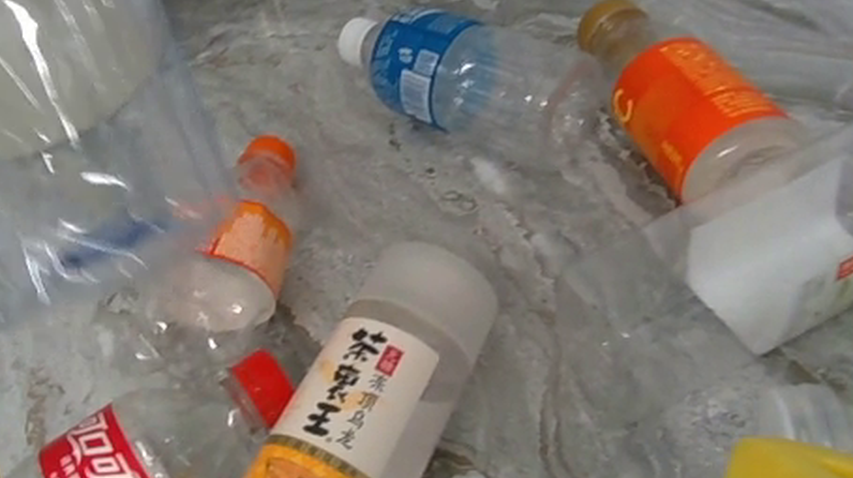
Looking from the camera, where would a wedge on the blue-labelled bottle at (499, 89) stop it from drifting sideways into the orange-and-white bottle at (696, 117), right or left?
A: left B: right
B
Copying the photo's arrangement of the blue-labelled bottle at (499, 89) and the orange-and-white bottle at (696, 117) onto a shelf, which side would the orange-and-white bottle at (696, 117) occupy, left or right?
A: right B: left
A
